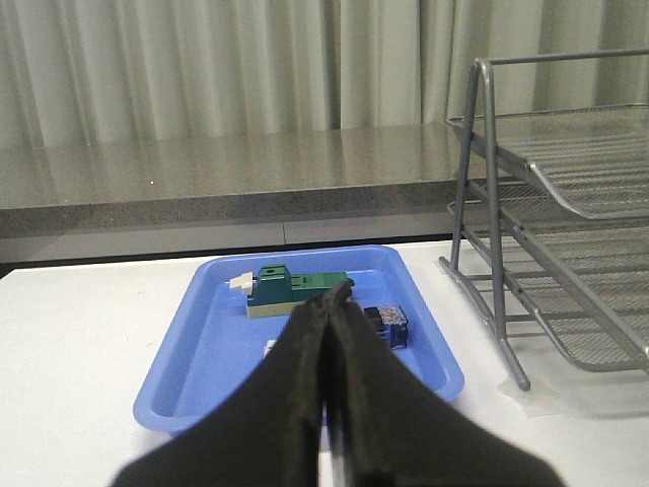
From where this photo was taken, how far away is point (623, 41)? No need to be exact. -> 1.2 m
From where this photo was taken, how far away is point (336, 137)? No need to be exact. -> 1.1 m
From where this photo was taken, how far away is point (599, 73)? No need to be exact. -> 1.2 m
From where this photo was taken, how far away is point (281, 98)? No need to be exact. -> 1.2 m
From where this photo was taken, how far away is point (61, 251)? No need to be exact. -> 0.8 m
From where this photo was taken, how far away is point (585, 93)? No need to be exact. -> 1.2 m
